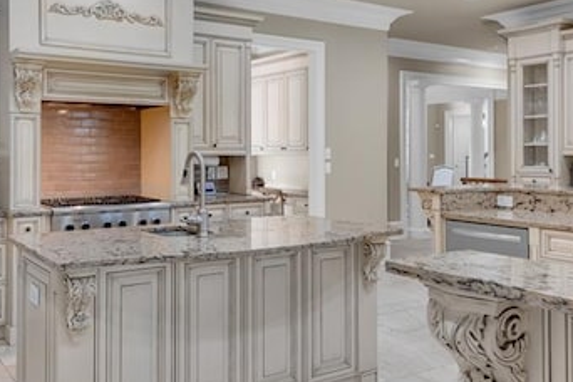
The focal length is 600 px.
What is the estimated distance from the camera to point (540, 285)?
4.67ft

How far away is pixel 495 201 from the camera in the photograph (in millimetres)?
4474

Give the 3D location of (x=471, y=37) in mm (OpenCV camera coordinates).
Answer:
(2491, -2095, 8286)

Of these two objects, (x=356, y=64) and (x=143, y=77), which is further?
(x=356, y=64)

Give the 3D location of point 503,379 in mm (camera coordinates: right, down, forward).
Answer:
(525, 456, 1589)

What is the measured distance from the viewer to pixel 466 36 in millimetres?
8166

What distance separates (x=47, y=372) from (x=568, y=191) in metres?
3.24

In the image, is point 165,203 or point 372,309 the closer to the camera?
point 372,309

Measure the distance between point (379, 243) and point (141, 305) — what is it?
4.28ft

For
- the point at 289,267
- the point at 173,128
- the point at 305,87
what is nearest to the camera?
the point at 289,267

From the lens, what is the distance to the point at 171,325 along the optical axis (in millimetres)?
2618

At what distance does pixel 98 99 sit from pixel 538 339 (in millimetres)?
3496

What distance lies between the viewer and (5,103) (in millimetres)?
3879

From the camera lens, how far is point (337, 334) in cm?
323

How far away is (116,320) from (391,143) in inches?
254

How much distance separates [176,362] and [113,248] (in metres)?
0.57

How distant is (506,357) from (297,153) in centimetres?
495

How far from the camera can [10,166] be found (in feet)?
12.6

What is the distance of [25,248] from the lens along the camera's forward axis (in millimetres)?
2545

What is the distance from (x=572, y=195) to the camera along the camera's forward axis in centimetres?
399

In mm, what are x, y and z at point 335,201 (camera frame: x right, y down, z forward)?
(502, 101, 6446)

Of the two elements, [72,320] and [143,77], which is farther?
[143,77]

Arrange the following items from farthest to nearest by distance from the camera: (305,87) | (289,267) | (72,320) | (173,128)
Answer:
(305,87), (173,128), (289,267), (72,320)
